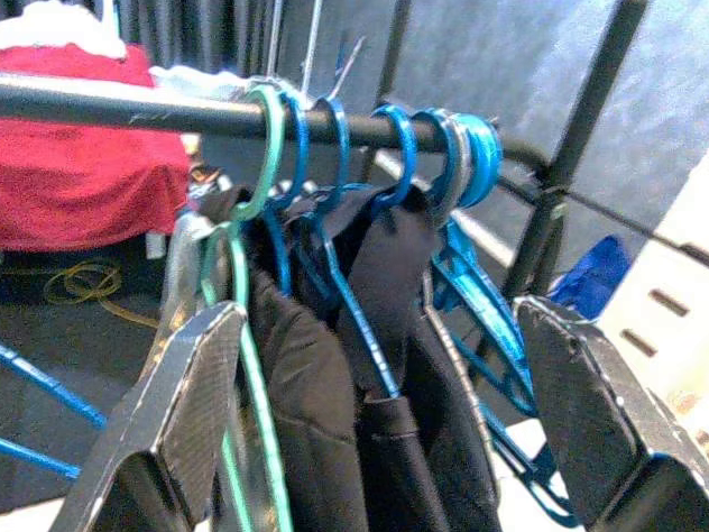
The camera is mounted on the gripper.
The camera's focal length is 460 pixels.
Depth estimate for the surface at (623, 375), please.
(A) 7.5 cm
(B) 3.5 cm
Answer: A
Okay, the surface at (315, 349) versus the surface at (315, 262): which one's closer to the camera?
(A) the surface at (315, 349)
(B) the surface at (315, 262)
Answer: A
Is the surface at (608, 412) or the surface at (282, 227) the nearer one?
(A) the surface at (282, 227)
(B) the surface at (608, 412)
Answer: B
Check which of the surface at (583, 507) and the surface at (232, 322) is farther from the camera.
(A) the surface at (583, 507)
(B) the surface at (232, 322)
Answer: B
